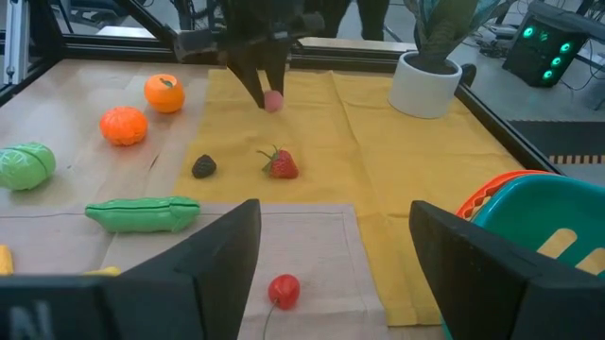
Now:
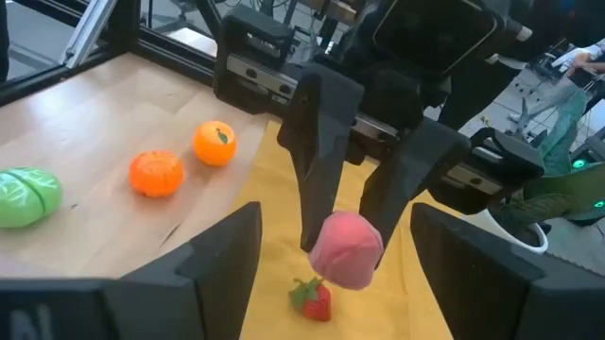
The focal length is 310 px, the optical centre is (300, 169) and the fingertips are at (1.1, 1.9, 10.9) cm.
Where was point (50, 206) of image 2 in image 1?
[49, 165]
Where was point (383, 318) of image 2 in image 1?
[340, 162]
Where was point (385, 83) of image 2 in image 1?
out of view
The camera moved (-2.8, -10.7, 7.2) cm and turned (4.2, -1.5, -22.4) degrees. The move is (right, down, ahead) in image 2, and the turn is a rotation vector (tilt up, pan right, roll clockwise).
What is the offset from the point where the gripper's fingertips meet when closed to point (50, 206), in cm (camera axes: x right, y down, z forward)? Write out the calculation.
Match in image 1: (49, 165)
Lens distortion: small
With the camera's turn undone = (49, 165) rotated by (-4.2, 1.5, 22.4) degrees = (80, 96)
Shift in y = 96 - 206 = -110 px
Pixels from centre = 96 - 169 = -73 px
Depth = (focal length * move down - pixels from centre * move ahead) / shift = (310 * (-10.7) - (-73) * 7.2) / (-110) = (-3317 - (-525.6)) / (-110) = -2791.4 / (-110) = 25.4 cm
Right of the camera ~ -20.8 cm
Down from the camera ~ 3.1 cm
Offset = (right, down, depth) - fingertips = (-20.8, 3.1, 25.4) - (1.1, 1.9, 10.9) = (-21.9, 1.2, 14.5) cm
If I closed now, would that point be between the fingertips? no
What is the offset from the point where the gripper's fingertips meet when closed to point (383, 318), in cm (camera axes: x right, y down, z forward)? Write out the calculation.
Match in image 1: (340, 162)
Lens distortion: small
With the camera's turn undone = (340, 162) rotated by (-4.2, 1.5, 22.4) degrees = (343, 202)
Shift in y = 202 - 318 = -116 px
Pixels from centre = 202 - 169 = 33 px
Depth = (focal length * move down - pixels from centre * move ahead) / shift = (310 * (-10.7) - 33 * 7.2) / (-116) = (-3317 - 237.6) / (-116) = -3554.6 / (-116) = 30.6 cm
Right of the camera ~ 8.3 cm
Down from the camera ~ 14.9 cm
Offset = (right, down, depth) - fingertips = (8.3, 14.9, 30.6) - (1.1, 1.9, 10.9) = (7.2, 13.0, 19.7) cm
If I closed now, would that point be between the fingertips? no
